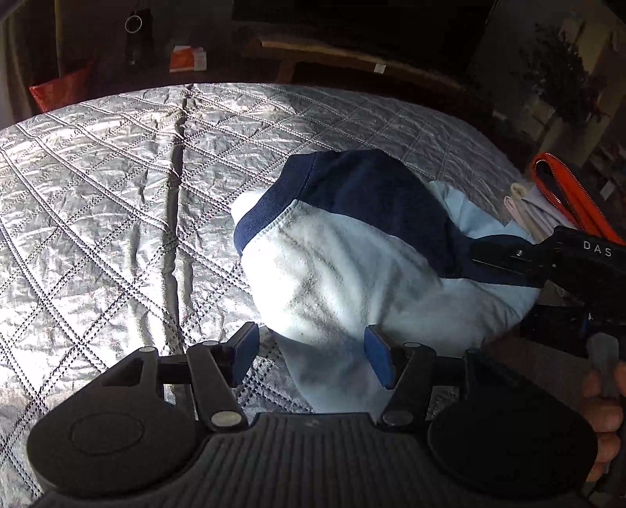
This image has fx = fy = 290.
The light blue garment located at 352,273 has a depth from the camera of 15.6 cm.
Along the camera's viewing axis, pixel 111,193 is 20.7 cm out.
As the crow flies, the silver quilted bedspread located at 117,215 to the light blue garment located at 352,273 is 18.4 cm.
